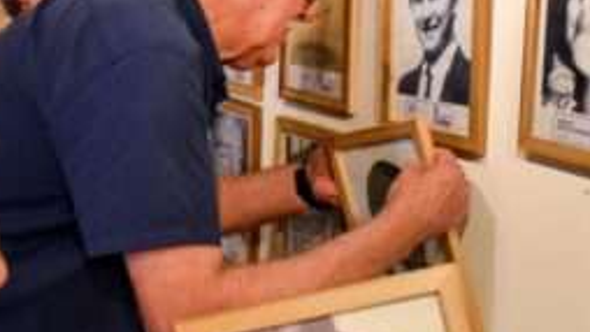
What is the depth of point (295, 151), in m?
1.92
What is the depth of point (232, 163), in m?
2.16
